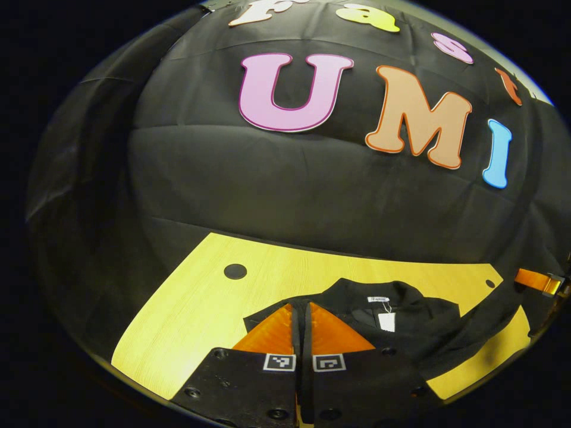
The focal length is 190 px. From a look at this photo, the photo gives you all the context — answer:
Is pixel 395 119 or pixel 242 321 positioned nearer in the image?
pixel 242 321

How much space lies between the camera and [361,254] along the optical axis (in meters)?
0.562

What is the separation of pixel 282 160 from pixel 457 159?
0.530m

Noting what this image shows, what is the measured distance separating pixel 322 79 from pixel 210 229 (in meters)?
0.603

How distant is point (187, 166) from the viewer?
1.665ft

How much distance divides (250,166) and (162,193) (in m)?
0.354

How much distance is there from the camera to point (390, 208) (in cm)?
48.1

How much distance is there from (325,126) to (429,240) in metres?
0.534

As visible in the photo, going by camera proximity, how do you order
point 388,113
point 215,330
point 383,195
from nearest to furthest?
point 215,330, point 388,113, point 383,195

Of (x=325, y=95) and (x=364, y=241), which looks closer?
(x=325, y=95)

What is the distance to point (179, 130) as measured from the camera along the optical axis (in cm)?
45.6

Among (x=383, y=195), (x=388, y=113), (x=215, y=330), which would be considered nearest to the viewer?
(x=215, y=330)

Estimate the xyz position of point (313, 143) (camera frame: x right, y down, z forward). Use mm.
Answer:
(67, -200, 438)

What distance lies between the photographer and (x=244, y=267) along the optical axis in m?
0.422

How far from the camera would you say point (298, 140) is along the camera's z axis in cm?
44.0

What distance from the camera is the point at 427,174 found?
414 mm

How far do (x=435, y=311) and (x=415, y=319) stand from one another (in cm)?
6.7

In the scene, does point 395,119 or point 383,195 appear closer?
point 395,119

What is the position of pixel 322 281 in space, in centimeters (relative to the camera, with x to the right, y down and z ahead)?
(8.2, 17.8, 40.5)

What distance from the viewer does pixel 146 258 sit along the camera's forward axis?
62.2 cm

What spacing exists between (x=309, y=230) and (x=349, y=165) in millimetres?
240

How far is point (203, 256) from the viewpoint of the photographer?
0.434m

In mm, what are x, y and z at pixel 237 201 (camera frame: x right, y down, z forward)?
(-143, -42, 540)
